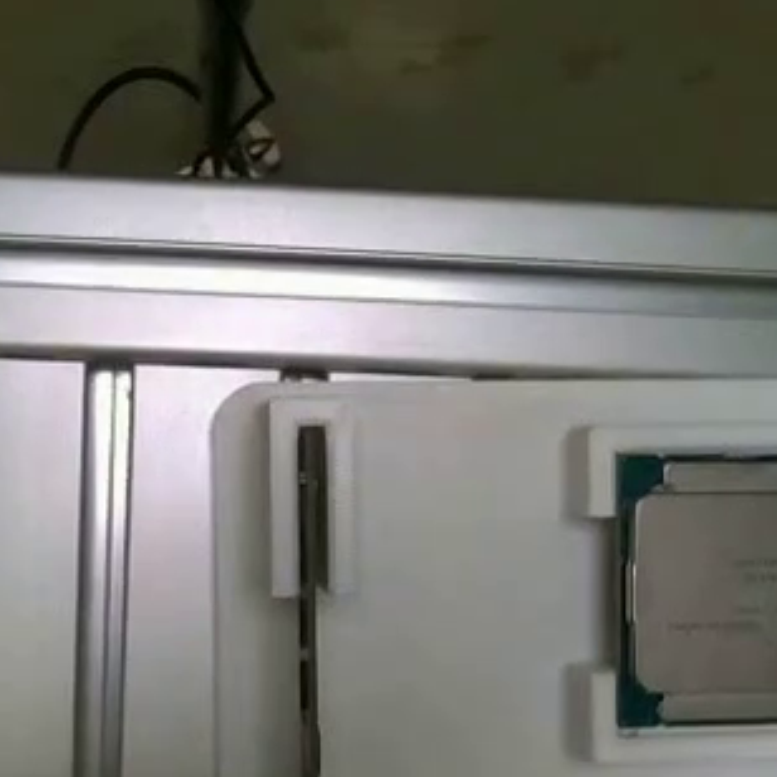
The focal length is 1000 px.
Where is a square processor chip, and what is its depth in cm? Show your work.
Pixel: (735, 543)
Edges: (732, 457), (732, 722)
Apparent size = 722 − 457 = 265 px
Physical size ≈ 5.0 cm
Depth = focal length × physical size ÷ apparent size = 1000 × 5.0 ÷ 265 = 18.9 cm
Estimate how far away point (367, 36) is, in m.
1.088
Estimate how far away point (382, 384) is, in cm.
19.8
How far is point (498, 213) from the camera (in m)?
0.206
